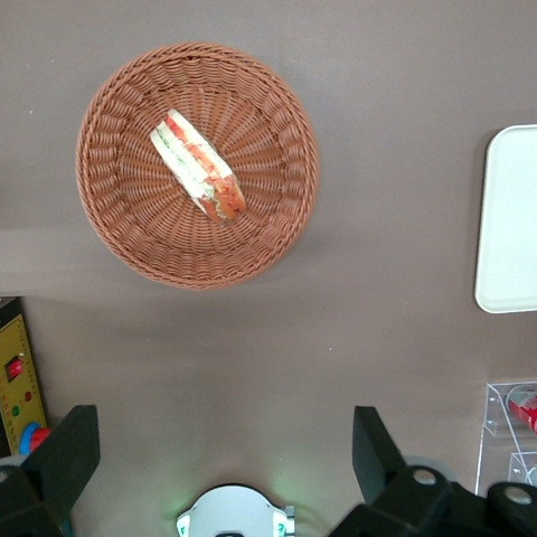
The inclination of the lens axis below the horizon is 74°.
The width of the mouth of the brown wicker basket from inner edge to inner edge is 27.3 cm.
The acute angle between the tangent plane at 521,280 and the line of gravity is 90°.
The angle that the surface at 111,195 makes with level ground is 58°.
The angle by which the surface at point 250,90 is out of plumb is 34°.
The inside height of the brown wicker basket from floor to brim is 4.8 cm.
